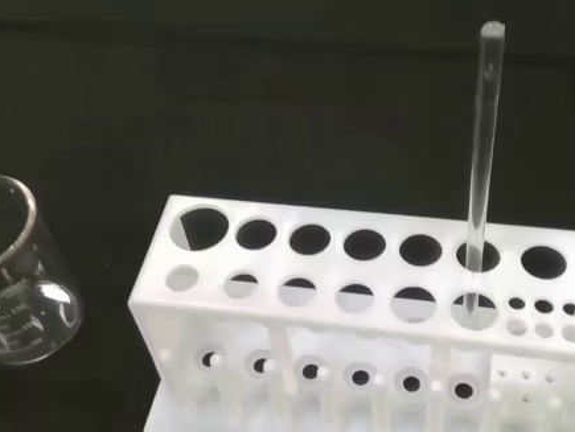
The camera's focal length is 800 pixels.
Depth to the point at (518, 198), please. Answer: 20.9in
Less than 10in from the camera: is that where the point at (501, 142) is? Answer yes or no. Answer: No
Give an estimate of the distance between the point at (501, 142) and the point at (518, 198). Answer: 2.1in
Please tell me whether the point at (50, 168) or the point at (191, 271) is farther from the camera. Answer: The point at (50, 168)
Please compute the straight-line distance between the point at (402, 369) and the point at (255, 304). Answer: 4.4in
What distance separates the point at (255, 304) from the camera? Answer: 15.4in
